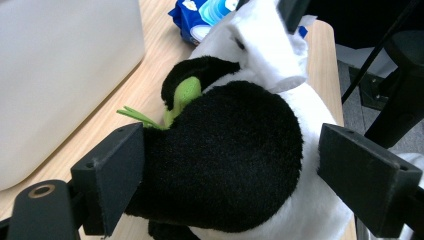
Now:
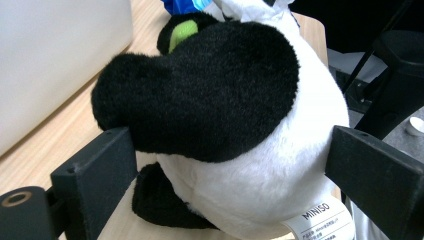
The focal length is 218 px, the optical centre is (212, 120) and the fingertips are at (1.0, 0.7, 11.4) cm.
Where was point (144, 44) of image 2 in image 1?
[155, 58]
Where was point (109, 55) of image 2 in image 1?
[122, 71]
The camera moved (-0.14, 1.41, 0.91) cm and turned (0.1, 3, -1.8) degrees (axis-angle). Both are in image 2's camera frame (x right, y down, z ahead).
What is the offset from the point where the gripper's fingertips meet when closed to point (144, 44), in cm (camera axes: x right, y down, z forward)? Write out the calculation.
Same point in image 1: (155, 58)
Lens distortion: small
With the camera's turn undone = (155, 58) rotated by (-0.1, -3, 1.8) degrees = (145, 56)
Parallax in y = 56 − 44 = 12 px
Pixels from centre = 56 − 120 = -64 px
Depth = (focal length × move down − pixels from centre × move ahead) / parallax = (218 × 1.41 − (-64) × 0.91) / 12 = (307.38 − (-58.24)) / 12 = 365.62 / 12 = 30.5 cm
Right of the camera = (x − centre x) × depth / focal length = (144 − 212) × 30.5 / 218 = -9.5 cm
Down from the camera = (y − centre y) × depth / focal length = (44 − 120) × 30.5 / 218 = -10.6 cm
From the fingertips = (right, down, depth) − fingertips = (-9.5, -10.6, 30.5) − (1.0, 0.7, 11.4) = (-10.5, -11.3, 19.1) cm
Is that point where the fingertips would close? no
